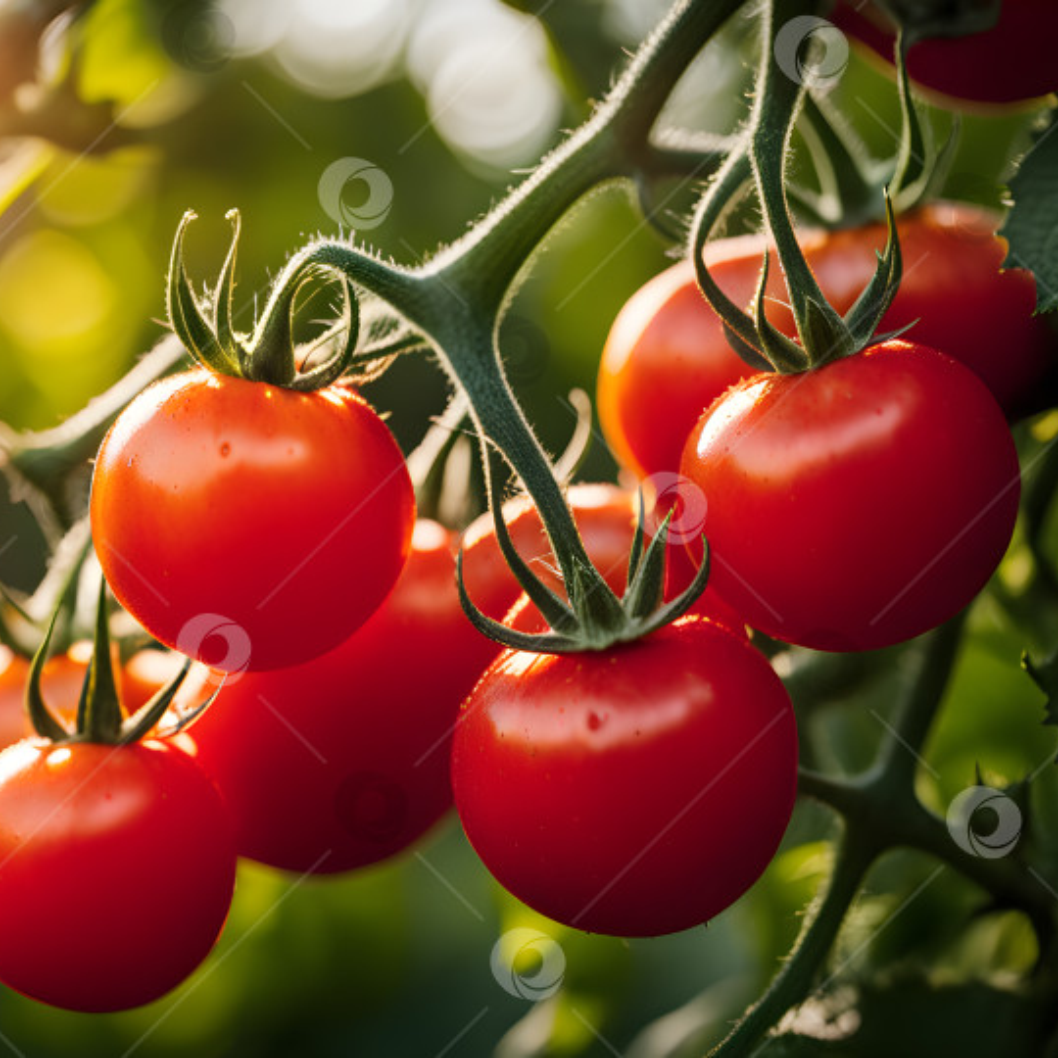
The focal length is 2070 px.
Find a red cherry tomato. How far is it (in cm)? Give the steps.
Position in the image: (929, 294)
Edges: (600, 373), (1027, 275)
Apparent size = √((1027 − 600)² + (373 − 275)²) = 438 px
Real size ≈ 4.5 cm
Depth = focal length × real size ÷ apparent size = 2070 × 4.5 ÷ 438 = 21.3 cm
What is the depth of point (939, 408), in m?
0.185
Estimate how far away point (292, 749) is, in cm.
22.1
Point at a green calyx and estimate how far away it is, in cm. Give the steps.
Position in the image: (586, 590)
Edges: (459, 590), (704, 590)
Apparent size = 704 − 459 = 245 px
Real size ≈ 2.3 cm
Depth = focal length × real size ÷ apparent size = 2070 × 2.3 ÷ 245 = 19.4 cm
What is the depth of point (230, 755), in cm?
22.5
